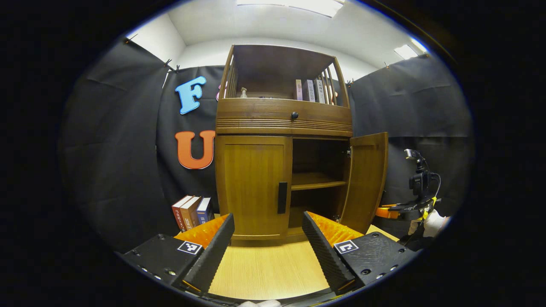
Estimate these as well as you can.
### Depth estimate for the black vertical handle at column 281, row 197, please.
approximately 0.456 m

### Depth estimate for the wooden shoe cabinet at column 281, row 122, please.
approximately 0.450 m

### Depth estimate for the point at column 286, row 73, please.
approximately 0.702 m

### Depth estimate for the point at column 195, row 81, please.
approximately 0.757 m

### Depth estimate for the point at column 185, row 203, please.
approximately 0.433 m

### Depth estimate for the point at column 205, row 129, please.
approximately 0.822 m

